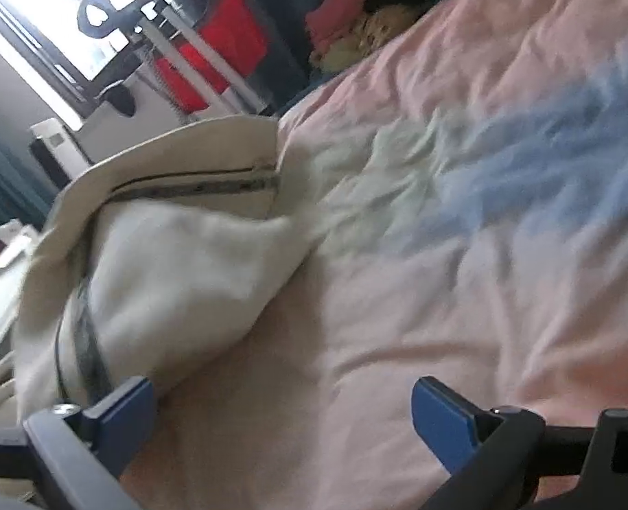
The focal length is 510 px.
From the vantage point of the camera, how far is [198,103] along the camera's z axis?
1.254 metres

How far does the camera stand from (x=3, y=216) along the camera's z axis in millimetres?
1823

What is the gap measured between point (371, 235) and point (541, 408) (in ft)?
0.694

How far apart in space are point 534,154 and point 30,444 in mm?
319

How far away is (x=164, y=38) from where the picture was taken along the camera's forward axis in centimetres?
105.3

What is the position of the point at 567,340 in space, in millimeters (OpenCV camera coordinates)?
(109, 36, 198)

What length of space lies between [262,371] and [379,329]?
0.293ft

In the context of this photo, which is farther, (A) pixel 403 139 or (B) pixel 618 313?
(A) pixel 403 139

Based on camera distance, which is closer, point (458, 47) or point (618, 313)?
point (618, 313)

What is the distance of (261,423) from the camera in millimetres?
296

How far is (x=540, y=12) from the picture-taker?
42.9 centimetres

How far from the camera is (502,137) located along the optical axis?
0.346m

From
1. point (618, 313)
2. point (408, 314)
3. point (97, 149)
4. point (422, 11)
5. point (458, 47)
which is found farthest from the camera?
point (97, 149)

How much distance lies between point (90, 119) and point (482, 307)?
1829 millimetres

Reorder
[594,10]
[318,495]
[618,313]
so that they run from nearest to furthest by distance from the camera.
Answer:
[618,313] → [318,495] → [594,10]

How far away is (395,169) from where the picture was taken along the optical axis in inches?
16.24

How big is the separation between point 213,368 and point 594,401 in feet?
0.880

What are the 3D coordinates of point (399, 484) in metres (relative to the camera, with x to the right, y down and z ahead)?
(0.038, 0.100, 0.206)

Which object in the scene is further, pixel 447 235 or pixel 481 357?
pixel 447 235

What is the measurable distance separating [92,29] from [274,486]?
1011 millimetres

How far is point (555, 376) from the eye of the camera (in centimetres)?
18.9

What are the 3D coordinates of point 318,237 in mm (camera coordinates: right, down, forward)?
(3, -15, 418)

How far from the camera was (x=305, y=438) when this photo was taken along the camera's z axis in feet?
0.875
